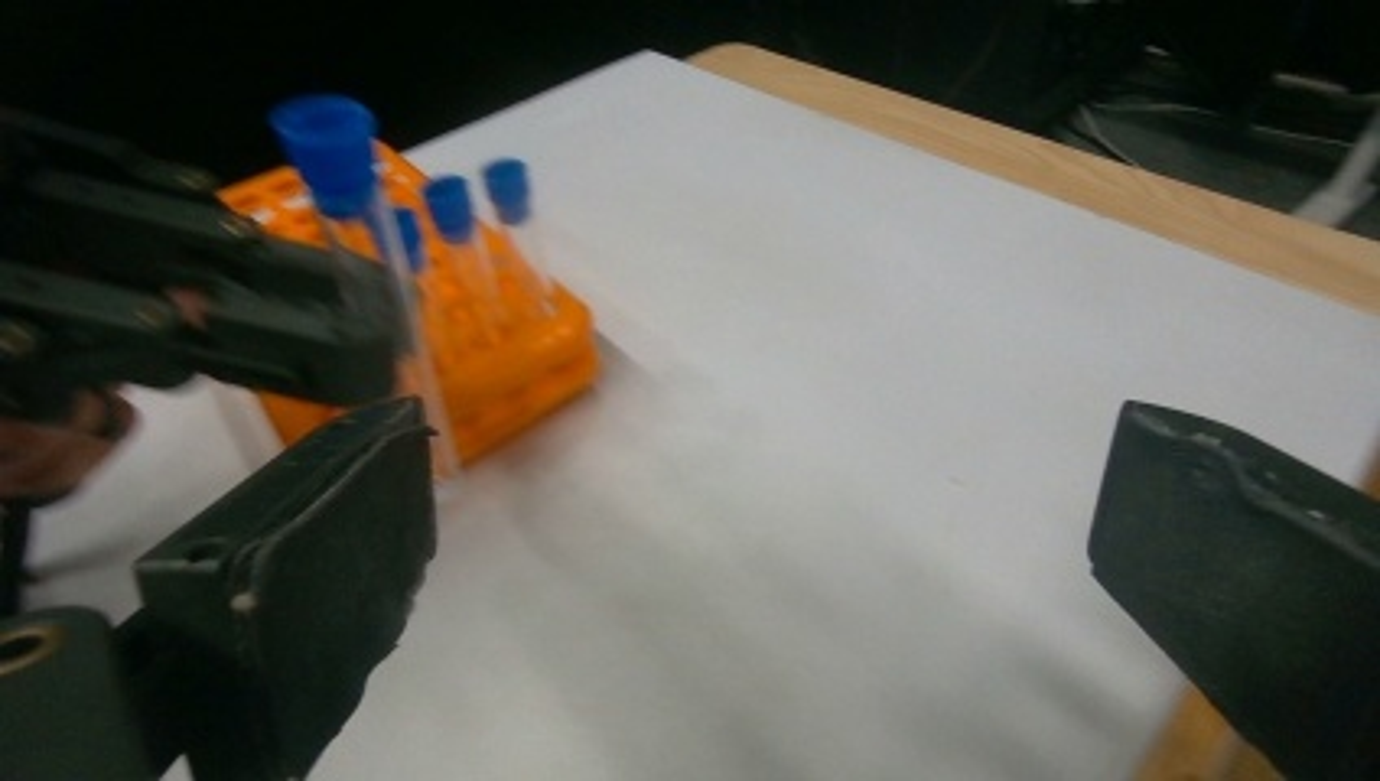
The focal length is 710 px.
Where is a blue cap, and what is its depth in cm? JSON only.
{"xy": [323, 122], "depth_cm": 13.3}
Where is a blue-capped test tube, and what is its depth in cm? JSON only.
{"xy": [506, 170], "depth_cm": 24.8}
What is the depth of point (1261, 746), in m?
0.07
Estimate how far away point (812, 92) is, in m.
0.56
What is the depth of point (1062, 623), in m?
0.23
